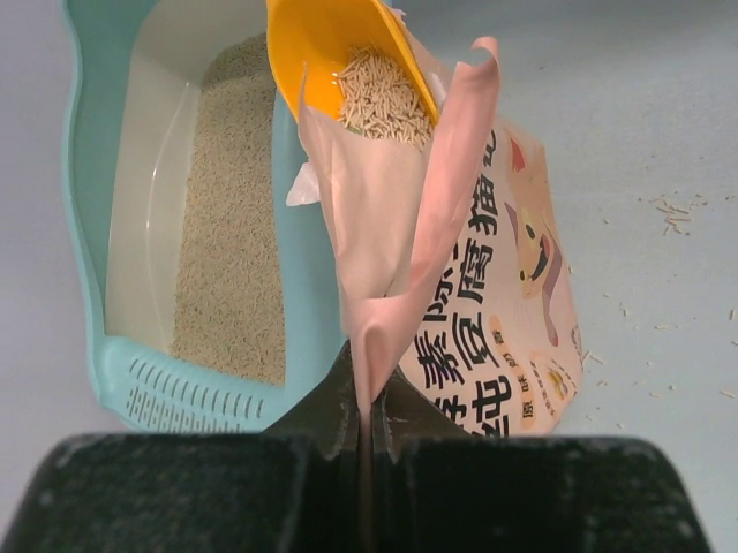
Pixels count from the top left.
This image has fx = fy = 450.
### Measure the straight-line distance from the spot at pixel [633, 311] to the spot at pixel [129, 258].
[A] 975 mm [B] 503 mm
B

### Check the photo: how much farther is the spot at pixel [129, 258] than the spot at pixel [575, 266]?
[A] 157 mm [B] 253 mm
A

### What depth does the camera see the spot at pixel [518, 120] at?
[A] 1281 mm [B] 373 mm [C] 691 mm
B

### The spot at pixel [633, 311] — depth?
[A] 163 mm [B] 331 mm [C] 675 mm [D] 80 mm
B

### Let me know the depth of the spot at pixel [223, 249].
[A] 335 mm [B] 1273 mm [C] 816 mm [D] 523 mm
D

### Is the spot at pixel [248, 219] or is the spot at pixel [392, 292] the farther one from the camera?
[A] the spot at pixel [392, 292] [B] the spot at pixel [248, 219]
B

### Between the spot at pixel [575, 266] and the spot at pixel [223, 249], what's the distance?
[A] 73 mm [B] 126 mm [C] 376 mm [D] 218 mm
C

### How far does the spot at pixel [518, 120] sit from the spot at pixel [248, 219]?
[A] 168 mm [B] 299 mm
B

